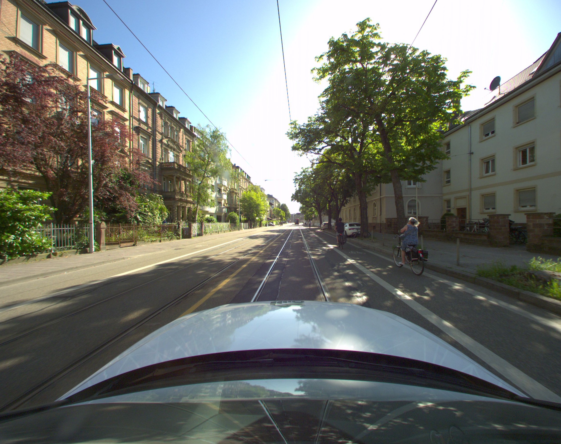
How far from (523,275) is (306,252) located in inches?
286

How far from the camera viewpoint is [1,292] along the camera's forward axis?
5.10m

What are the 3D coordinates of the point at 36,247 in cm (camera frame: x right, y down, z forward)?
(-983, 105, 832)

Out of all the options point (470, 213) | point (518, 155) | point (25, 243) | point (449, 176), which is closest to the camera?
point (25, 243)

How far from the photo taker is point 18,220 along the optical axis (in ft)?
25.4

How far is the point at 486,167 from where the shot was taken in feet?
58.0

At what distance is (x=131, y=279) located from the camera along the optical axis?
587 centimetres

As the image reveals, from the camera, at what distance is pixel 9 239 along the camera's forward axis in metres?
7.51

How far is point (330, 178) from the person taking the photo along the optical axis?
28.4 m

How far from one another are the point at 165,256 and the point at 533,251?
16.1m

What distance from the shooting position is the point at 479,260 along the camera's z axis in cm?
745

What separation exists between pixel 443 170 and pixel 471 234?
1399 centimetres

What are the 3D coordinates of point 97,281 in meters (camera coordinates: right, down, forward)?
(-5.18, 1.67, 5.83)

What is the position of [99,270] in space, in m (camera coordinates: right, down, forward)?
(-6.57, 1.73, 7.43)

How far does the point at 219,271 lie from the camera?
22.1 ft

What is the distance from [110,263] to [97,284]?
4.14 meters

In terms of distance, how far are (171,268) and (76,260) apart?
5.07 metres

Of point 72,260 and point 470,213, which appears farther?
point 470,213

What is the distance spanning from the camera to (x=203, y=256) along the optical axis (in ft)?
32.9

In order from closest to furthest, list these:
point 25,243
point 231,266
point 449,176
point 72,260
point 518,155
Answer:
point 231,266 → point 25,243 → point 72,260 → point 518,155 → point 449,176

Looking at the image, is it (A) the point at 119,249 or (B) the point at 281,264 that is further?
(A) the point at 119,249

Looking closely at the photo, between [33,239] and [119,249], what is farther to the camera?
[119,249]

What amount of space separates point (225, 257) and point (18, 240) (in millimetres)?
7516
